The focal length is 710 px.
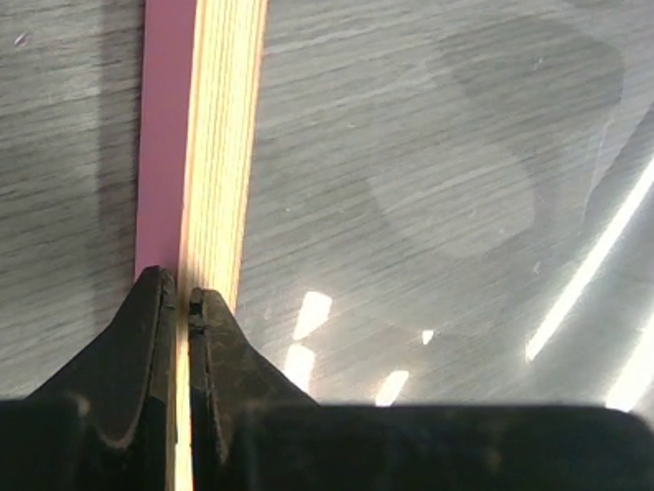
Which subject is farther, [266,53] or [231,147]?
[266,53]

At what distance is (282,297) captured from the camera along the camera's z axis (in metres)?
0.194

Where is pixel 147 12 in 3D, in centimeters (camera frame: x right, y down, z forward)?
(-3.5, -4.6, 13.4)

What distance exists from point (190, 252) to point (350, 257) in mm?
72

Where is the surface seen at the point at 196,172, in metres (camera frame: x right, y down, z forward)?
(-0.025, -0.014, 0.135)

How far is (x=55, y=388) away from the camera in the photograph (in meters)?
0.086

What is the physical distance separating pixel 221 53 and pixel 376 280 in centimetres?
10.5

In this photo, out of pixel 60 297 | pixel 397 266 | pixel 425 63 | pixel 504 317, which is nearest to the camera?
pixel 60 297

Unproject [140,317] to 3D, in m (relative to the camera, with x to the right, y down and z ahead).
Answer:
(-0.032, 0.012, 0.118)

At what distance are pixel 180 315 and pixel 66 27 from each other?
0.200 feet

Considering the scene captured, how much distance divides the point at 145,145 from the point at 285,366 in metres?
0.087

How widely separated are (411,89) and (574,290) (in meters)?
0.138

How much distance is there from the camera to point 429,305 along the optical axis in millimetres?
239

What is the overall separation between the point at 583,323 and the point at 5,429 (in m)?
0.300

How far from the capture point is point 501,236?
0.250 meters

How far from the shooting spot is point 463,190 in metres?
0.226

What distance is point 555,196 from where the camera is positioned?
0.856ft

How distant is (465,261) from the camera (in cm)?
24.1

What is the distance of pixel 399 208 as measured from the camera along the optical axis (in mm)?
210

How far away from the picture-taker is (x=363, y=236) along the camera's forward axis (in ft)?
0.672

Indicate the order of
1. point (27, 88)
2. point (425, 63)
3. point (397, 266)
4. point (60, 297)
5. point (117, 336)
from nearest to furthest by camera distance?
point (117, 336)
point (27, 88)
point (60, 297)
point (425, 63)
point (397, 266)

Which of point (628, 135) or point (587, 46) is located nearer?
point (587, 46)

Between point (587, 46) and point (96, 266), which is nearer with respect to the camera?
point (96, 266)
